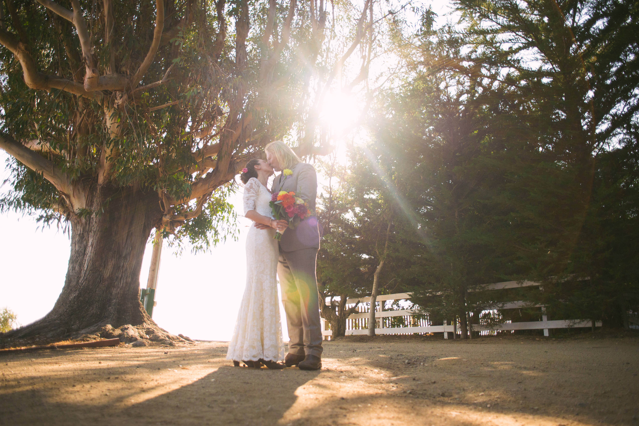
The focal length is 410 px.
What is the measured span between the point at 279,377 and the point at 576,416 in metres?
1.91

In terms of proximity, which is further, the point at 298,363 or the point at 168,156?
the point at 168,156

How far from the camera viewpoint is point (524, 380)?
3307mm

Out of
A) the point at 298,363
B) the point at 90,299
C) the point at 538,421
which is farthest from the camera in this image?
the point at 90,299

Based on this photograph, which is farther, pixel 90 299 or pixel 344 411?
pixel 90 299

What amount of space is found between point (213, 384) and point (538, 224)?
21.8 feet

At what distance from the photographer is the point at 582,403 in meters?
2.56

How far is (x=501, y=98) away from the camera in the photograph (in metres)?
9.07

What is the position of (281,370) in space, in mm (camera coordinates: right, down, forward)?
(-326, 1354, 3522)

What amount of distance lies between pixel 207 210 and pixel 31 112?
16.1ft

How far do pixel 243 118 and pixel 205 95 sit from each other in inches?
32.1

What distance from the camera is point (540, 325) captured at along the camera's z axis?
7.98 m

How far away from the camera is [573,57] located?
24.3 ft

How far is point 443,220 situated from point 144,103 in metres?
6.55

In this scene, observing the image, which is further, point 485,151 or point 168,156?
point 485,151

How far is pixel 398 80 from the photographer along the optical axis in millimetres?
11218

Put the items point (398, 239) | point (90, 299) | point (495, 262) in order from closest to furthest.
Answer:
point (90, 299) → point (495, 262) → point (398, 239)

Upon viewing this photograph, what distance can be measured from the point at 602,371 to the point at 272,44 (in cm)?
772

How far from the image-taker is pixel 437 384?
128 inches

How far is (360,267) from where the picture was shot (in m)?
11.8

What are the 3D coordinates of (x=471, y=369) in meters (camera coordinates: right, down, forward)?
(1.48, 1.52, 4.00)

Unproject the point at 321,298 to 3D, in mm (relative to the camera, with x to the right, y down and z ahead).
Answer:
(60, 2743, 13061)

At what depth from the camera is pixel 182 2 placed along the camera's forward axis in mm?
7651
